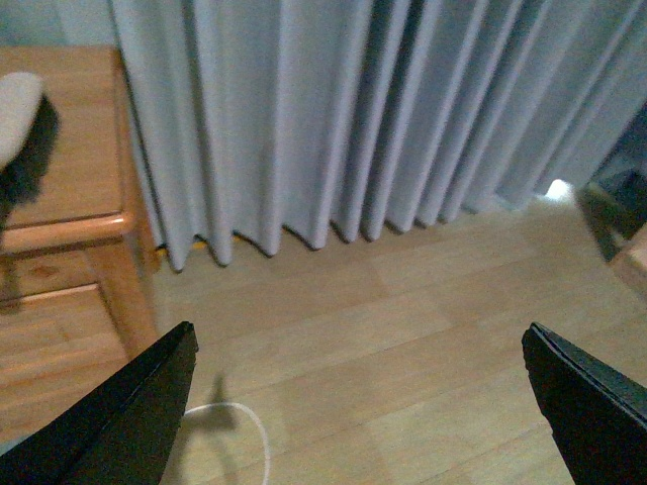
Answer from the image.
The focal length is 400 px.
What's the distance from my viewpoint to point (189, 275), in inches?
~38.3 in.
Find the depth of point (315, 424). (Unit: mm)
~766 mm.
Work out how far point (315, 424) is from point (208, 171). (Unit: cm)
~54.5 cm.
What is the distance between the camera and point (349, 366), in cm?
~86.5 cm.
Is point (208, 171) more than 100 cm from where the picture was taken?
Nope.
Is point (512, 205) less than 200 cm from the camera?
Yep.
